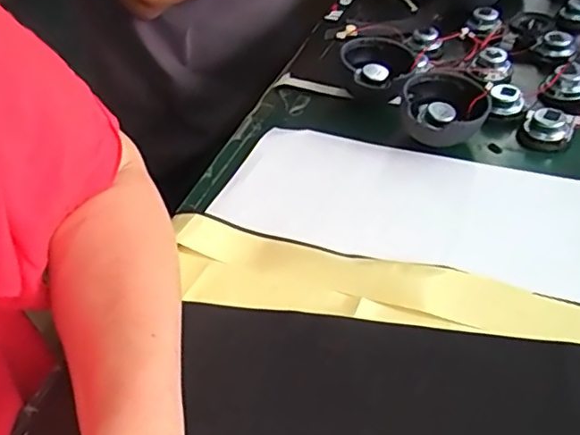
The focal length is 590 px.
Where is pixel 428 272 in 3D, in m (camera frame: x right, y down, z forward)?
(0.079, 0.032, 0.346)

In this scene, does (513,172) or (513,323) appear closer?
(513,323)

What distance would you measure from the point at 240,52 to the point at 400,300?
0.487m

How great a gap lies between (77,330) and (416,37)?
422 millimetres

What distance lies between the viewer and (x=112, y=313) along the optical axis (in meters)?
0.267

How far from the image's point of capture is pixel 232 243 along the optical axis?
39.6 centimetres

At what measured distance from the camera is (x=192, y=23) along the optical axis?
2.267 ft

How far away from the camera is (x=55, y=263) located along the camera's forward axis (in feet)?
1.016

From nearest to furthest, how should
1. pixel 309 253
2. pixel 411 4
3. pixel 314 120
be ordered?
1. pixel 309 253
2. pixel 314 120
3. pixel 411 4

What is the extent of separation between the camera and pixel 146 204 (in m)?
0.338

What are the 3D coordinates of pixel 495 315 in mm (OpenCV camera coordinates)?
(110, 54, 326)

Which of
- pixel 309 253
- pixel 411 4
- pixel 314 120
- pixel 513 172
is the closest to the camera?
pixel 309 253

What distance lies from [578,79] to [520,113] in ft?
0.198

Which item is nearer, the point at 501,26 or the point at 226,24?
the point at 501,26

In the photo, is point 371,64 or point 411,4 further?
point 411,4

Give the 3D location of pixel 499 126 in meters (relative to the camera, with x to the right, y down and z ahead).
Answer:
(0.161, -0.069, 0.479)

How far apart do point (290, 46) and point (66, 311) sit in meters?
0.559

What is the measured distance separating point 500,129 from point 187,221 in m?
0.254

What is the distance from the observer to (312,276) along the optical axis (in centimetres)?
36.1

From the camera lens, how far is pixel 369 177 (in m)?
0.463

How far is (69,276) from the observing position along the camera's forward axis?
300mm

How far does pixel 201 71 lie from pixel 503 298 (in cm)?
49.8

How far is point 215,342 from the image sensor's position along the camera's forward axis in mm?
329
